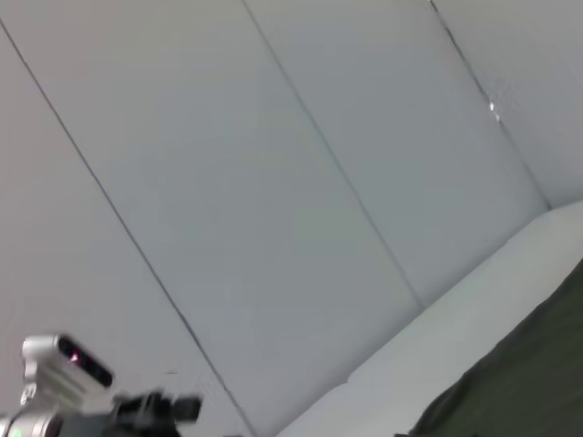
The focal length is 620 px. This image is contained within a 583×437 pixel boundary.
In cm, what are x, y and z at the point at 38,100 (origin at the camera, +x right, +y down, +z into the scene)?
(-36.8, -17.2, 92.5)

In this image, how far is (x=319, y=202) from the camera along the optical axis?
1.077m

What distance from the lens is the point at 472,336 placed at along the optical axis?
0.846 meters

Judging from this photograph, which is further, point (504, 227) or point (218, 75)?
point (504, 227)

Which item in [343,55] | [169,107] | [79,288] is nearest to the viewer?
[79,288]

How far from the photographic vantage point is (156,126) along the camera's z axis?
990mm

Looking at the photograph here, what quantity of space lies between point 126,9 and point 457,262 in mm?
727

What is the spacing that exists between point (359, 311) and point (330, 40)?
0.499 meters

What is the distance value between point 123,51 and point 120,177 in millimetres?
209

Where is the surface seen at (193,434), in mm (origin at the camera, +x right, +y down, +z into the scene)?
(-140, 309, 895)

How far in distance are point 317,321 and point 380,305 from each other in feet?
0.417

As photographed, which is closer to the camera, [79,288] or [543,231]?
[79,288]

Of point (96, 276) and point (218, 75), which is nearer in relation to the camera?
point (96, 276)

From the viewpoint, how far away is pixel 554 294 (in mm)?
804

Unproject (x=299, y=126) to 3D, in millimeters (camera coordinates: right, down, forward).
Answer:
(14, -162, 1097)

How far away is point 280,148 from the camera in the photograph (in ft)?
3.510

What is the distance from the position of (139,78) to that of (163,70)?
4.3 centimetres

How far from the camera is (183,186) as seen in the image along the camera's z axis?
983 millimetres

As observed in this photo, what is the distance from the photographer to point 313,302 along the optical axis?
1026 mm

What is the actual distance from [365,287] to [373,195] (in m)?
0.169

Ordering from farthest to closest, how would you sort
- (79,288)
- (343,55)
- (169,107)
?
(343,55), (169,107), (79,288)

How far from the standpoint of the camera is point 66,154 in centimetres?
92.4

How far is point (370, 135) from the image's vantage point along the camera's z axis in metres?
1.152
